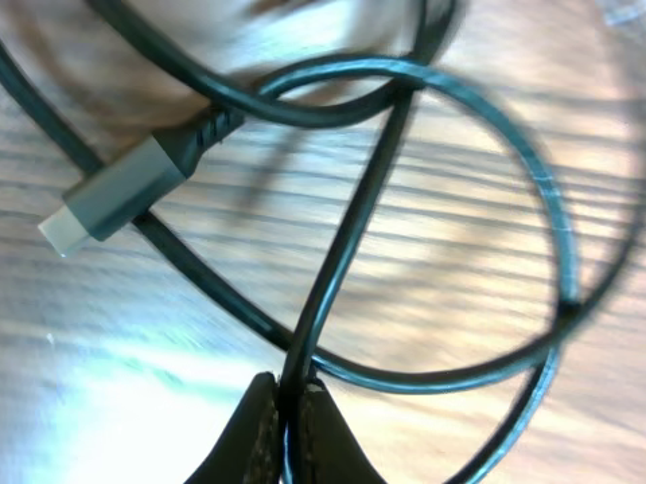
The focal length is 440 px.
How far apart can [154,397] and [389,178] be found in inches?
4.01

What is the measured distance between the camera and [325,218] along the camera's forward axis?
134mm

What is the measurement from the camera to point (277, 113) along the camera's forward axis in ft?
0.37

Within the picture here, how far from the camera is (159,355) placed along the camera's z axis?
0.13 metres

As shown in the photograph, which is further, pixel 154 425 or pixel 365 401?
pixel 365 401

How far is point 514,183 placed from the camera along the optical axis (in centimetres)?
15.0

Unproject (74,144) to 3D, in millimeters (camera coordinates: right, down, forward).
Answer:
(-62, -24, 105)

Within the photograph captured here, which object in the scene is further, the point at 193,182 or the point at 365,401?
the point at 365,401

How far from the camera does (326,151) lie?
12.8 centimetres

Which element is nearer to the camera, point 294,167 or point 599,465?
point 294,167

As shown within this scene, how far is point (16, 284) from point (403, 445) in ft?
0.48

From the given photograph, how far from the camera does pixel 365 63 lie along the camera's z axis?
4.56 inches

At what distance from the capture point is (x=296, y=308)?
0.462 feet

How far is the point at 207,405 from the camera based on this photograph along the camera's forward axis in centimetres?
14.3

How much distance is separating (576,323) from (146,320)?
0.15 meters

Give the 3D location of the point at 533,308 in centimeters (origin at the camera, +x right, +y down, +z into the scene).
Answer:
(7.9, 2.5, 17.0)

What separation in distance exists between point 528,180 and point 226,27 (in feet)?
0.35
